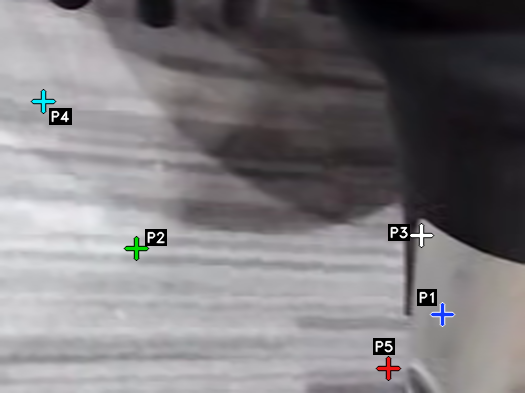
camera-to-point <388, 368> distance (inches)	26.9
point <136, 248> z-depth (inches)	25.0
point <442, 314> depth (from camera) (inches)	3.9
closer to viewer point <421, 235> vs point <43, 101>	point <421, 235>
